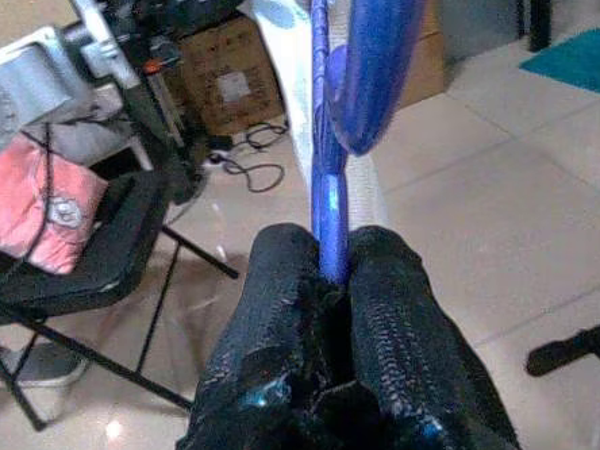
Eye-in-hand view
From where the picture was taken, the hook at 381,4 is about 5.6 cm away.
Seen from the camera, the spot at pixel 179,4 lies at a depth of 35.8 cm.
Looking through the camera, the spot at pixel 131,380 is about 105.2 cm away.
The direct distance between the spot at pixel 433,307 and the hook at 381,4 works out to 3.9 cm.
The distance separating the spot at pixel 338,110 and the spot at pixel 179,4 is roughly 33.8 cm.
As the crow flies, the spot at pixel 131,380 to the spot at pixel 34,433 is 33.4 cm.
